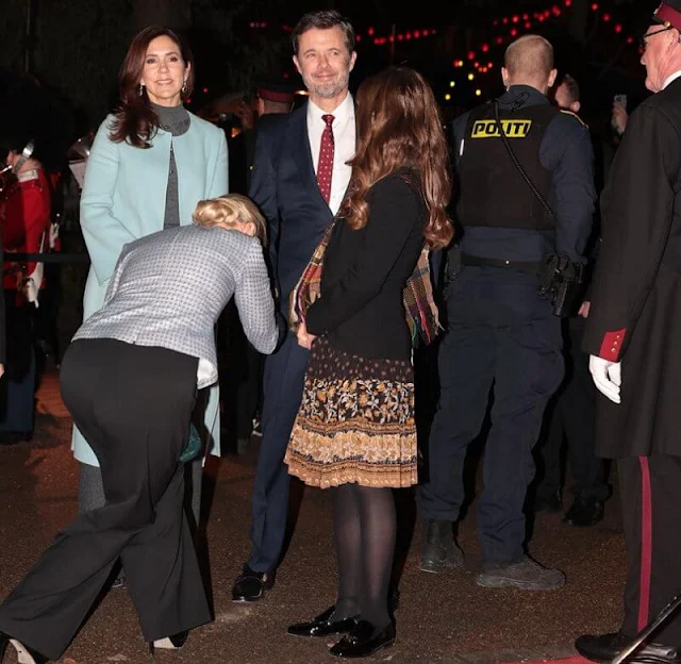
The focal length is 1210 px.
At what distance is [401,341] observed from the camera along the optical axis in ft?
14.1

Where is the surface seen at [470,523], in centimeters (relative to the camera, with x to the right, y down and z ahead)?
(67, 98, 622)

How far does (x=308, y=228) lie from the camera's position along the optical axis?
15.9 ft

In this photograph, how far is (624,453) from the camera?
419 cm

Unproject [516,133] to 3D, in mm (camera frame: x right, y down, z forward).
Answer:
(774, -872, 5336)

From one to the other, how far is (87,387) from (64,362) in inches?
5.1

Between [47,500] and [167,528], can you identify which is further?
[47,500]

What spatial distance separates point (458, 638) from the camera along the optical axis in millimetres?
4598

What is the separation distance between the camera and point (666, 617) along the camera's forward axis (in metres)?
4.09

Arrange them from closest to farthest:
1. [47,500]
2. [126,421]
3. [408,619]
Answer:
[126,421] → [408,619] → [47,500]

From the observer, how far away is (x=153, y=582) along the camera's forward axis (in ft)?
13.8

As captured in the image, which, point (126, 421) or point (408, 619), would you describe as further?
point (408, 619)

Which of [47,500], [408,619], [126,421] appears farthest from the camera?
[47,500]

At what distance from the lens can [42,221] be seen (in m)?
7.42

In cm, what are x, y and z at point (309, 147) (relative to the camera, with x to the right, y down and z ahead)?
(-13, -74, 486)

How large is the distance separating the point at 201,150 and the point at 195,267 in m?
1.00

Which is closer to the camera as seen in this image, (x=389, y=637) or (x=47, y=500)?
(x=389, y=637)

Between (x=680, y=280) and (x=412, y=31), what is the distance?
18.1 meters

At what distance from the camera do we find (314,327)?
4270 millimetres

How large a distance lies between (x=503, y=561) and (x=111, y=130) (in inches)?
96.4

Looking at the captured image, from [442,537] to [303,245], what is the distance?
1.53 m

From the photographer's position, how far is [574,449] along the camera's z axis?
253 inches

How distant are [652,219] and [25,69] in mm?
9636
